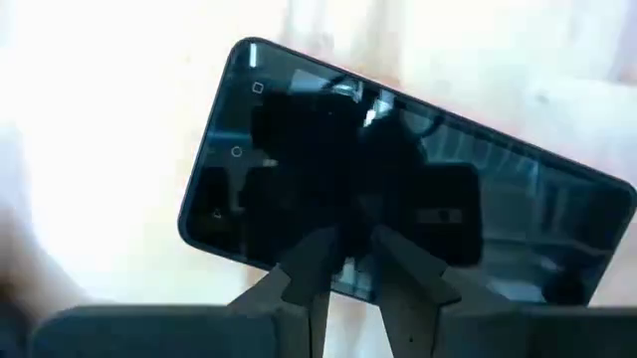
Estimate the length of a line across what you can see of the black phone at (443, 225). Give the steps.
Real size ≈ 15.4 cm
Opposite edges: (204, 133), (596, 284)
Size in pixels = √((596 − 204)² + (284 − 133)²) = 420 px
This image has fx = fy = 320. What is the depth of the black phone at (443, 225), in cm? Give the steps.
Depth = focal length × real size ÷ size in pixels = 320 × 15.4 ÷ 420 = 11.7 cm
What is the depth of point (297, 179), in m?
0.111
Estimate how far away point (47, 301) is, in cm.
11.8
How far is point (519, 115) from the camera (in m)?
0.113
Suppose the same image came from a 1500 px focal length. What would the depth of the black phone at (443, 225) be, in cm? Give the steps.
Depth = focal length × real size ÷ size in pixels = 1500 × 15.4 ÷ 420 = 55.0 cm
